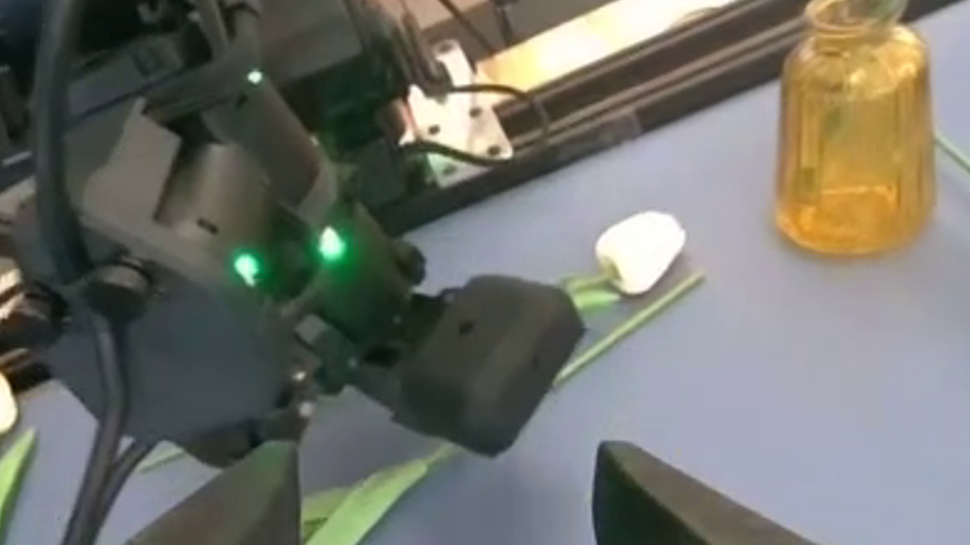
Laying a cloth over one half of the frame, right or left, which half leaves the yellow vase uncovered?
Answer: left
Right or left: which direction should I push the yellow vase to widen its gap from the photo's centre line?
Answer: right
